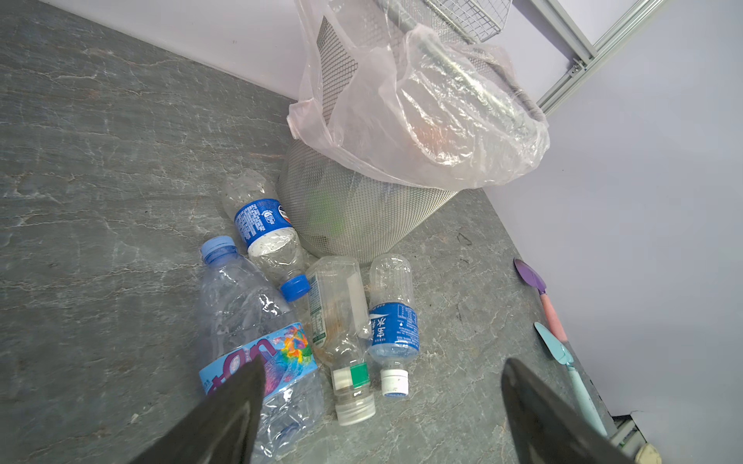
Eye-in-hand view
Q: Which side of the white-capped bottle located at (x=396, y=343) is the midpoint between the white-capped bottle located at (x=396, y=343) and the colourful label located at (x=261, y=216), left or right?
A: Left.
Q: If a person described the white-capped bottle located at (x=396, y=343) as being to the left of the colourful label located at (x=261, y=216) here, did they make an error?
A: Yes.
